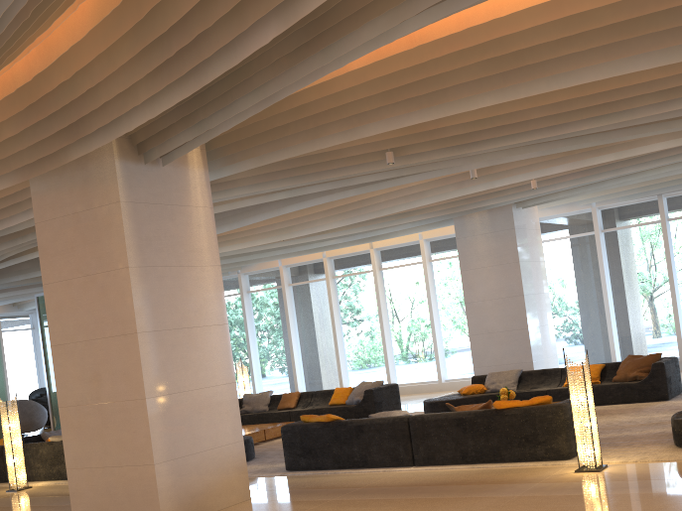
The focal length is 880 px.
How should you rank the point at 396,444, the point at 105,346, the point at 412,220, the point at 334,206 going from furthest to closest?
the point at 412,220, the point at 334,206, the point at 396,444, the point at 105,346

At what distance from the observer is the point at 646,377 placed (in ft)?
40.8

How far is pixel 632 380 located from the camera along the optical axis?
12.9 meters

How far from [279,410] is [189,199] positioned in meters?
8.37

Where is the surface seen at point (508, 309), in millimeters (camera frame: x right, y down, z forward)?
(3131, 996, 16217)

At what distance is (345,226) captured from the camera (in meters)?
17.1

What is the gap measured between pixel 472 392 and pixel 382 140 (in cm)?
558

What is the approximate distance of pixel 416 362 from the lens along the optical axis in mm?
20428

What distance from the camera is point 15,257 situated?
1539 centimetres

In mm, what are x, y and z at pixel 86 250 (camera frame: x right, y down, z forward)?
(-2450, -38, 8879)

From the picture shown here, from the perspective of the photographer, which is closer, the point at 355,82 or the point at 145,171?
the point at 355,82

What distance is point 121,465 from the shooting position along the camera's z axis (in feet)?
28.3

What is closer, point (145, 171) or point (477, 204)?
point (145, 171)

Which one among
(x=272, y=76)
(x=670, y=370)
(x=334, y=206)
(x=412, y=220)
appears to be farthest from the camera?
(x=412, y=220)

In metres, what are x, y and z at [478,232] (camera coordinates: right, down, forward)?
(2.61, -0.44, 16.57)

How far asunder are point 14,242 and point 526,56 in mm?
8747

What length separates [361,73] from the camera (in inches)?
318

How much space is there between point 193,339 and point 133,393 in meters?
0.85

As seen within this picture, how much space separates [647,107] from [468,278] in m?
7.73

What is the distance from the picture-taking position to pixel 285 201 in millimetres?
13218

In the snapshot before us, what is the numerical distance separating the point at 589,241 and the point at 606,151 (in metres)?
6.38

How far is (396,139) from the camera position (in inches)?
404

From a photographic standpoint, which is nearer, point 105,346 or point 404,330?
point 105,346
